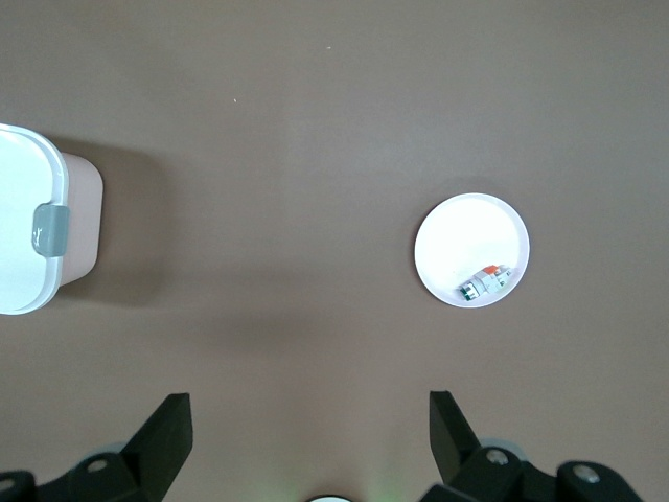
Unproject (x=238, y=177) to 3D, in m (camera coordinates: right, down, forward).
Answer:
(-0.157, -0.121, 0.648)

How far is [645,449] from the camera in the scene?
70.5 centimetres

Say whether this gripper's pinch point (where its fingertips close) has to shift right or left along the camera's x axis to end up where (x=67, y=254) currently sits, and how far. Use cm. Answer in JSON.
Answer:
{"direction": "left", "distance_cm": 35.4}

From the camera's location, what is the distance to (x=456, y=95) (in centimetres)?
63.3

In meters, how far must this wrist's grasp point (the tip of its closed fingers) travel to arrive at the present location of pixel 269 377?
0.556

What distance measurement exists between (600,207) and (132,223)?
2.505 ft

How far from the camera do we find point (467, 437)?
0.115 meters

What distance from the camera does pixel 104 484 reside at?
0.316ft

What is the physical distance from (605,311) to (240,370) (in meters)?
0.624

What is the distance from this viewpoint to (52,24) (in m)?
0.619

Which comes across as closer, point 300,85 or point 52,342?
point 300,85

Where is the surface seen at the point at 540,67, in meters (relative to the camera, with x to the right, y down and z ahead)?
(0.319, -0.290, 0.627)

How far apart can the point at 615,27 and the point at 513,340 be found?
0.516 m

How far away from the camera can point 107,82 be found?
630 millimetres

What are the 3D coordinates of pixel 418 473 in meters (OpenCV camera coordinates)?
(0.144, 0.390, 0.710)

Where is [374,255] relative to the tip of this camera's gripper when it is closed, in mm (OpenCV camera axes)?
(72, -55, 499)

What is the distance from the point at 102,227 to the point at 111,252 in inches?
1.68

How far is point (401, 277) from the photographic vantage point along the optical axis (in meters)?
0.668

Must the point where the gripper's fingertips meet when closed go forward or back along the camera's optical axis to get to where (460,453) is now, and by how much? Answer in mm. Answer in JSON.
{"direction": "back", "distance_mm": 52}

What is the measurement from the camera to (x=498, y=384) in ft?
2.263

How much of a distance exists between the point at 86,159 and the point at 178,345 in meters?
0.337

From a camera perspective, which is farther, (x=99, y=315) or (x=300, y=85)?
(x=99, y=315)

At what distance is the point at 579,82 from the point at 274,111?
48.2 centimetres

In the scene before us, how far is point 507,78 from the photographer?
629 mm
